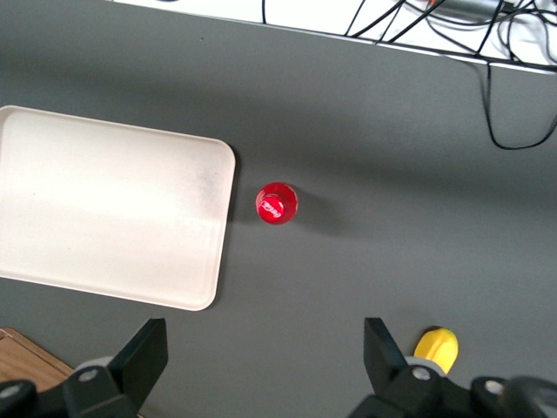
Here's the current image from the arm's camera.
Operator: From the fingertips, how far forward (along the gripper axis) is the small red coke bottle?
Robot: 0.189 m
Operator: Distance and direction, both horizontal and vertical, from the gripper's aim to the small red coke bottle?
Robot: right: 0.003 m and up: 0.039 m
